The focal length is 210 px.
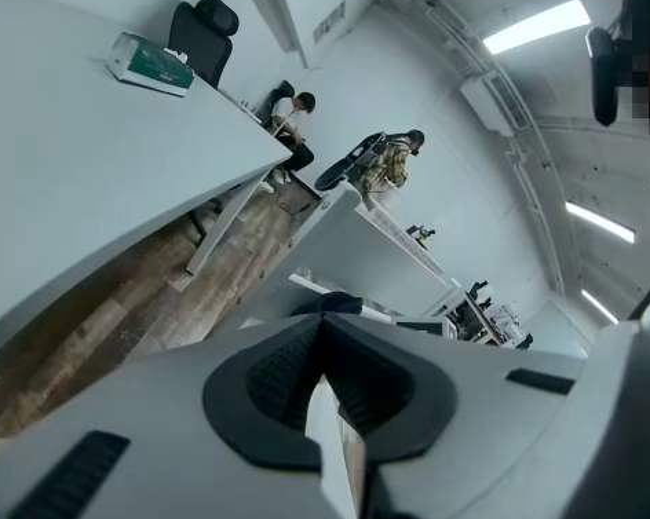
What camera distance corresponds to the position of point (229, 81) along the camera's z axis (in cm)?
126.0

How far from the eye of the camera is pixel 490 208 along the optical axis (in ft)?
10.196

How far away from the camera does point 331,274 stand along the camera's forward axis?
0.909ft

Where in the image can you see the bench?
(48, 145)

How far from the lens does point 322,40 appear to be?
158.9 centimetres

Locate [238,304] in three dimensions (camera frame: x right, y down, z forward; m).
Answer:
(-0.121, 0.067, 0.286)

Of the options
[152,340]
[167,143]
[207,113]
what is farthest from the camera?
[152,340]

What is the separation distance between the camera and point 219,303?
92.8cm

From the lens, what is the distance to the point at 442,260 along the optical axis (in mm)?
3623

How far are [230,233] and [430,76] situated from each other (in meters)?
3.321

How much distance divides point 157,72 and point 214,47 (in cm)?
95.1

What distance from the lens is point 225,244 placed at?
3.890 ft

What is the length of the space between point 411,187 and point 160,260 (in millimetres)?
3209

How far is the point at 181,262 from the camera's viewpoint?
888 mm

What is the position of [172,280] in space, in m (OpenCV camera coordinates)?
(-0.669, 0.117, 0.810)

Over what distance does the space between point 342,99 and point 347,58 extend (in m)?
0.614

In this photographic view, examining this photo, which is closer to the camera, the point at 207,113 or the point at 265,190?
the point at 207,113

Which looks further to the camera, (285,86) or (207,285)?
(285,86)
